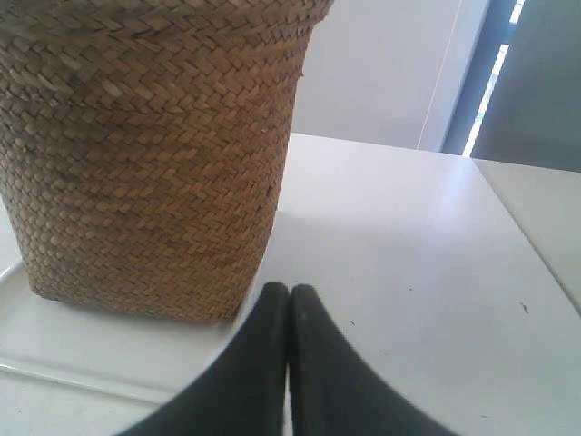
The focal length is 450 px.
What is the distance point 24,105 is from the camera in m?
0.241

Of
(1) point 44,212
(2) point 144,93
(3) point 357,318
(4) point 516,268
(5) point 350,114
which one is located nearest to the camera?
(2) point 144,93

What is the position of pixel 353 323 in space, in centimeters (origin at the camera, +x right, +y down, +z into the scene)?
(5.3, 10.3, 37.0)

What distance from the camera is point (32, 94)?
0.766 ft

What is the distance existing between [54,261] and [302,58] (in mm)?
222

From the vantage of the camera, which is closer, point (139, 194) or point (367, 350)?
point (139, 194)

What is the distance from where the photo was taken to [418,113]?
100.6 cm

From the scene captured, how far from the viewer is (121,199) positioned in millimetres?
276

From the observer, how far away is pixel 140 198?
276mm

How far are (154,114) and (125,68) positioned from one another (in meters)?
0.029

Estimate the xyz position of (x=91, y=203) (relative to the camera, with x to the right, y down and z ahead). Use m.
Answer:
(-0.122, 0.003, 0.279)

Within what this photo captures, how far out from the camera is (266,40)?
0.245 m

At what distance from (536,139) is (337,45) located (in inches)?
19.37

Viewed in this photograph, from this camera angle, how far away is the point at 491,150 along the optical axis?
102.1cm

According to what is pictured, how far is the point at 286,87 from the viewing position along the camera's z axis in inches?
11.41

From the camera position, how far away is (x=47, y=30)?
20.3 centimetres

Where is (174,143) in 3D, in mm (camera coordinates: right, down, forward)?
(-66, -31, 257)

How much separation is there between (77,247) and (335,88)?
77.6cm

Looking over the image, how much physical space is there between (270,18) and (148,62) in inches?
2.62

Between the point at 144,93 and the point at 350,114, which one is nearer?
the point at 144,93

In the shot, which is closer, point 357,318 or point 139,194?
point 139,194

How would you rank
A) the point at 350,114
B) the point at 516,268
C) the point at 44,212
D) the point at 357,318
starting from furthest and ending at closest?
the point at 350,114 → the point at 516,268 → the point at 357,318 → the point at 44,212

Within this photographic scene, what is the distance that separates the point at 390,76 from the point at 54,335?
0.829 meters
